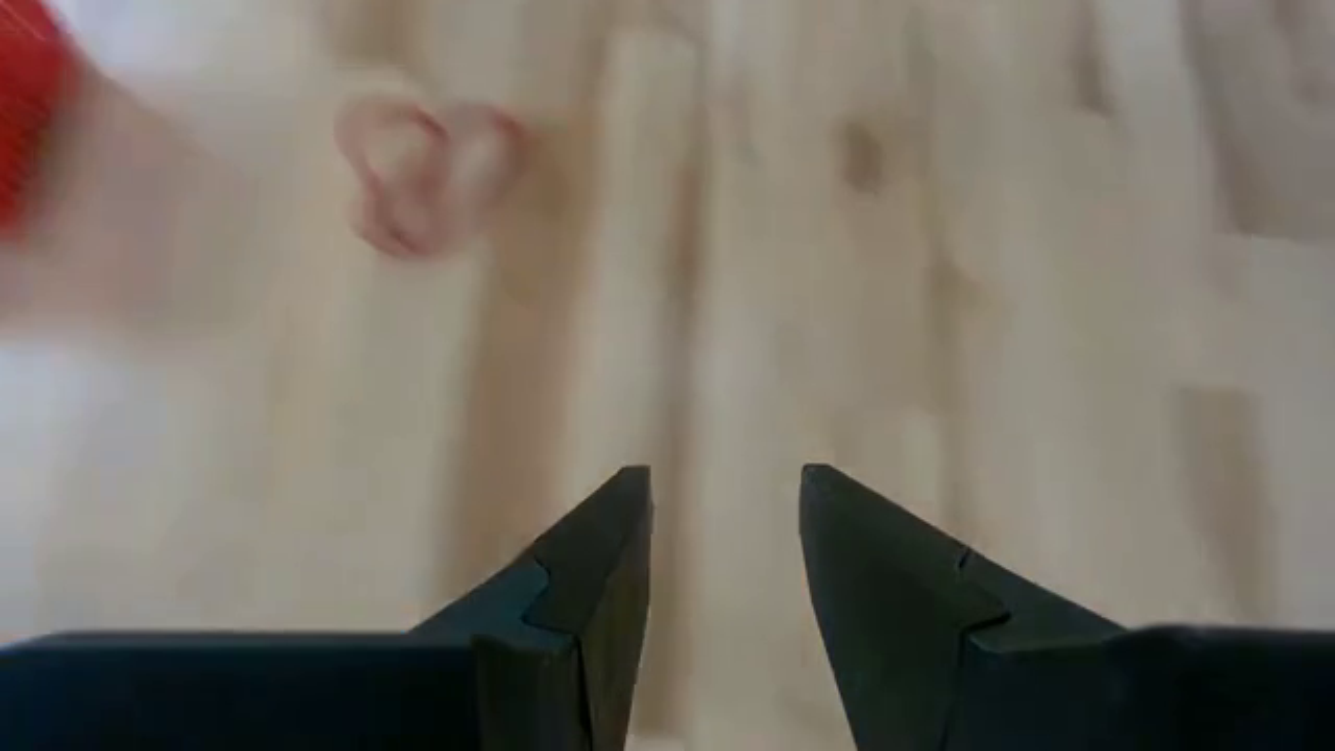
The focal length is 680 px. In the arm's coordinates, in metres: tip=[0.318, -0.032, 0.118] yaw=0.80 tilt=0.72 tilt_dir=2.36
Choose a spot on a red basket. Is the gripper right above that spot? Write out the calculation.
Red basket: at (34, 42)
Spot straight below the gripper: (700, 574)
Error right in the image ≈ -0.248 m
Error up in the image ≈ 0.187 m
Image right, in the arm's axes = (cos(yaw), sin(yaw)) = (cos(0.80), sin(0.80)) = (0.697, 0.717)
Image up, in the arm's axes = (-sin(yaw), cos(yaw)) = (-0.717, 0.697)
Move = error right × image right + error up × image up = -0.248 × (0.697, 0.717) + 0.187 × (-0.717, 0.697) = (-0.307, -0.047) m
Target = tip + move = (0.318, -0.032) + (-0.307, -0.047) = (0.011, -0.079) m
Distance to move = √((-0.307)² + (-0.047)²) = 0.311 m
Lined up (within 0.02 m)? 0.311 ≥ 0.02, so no
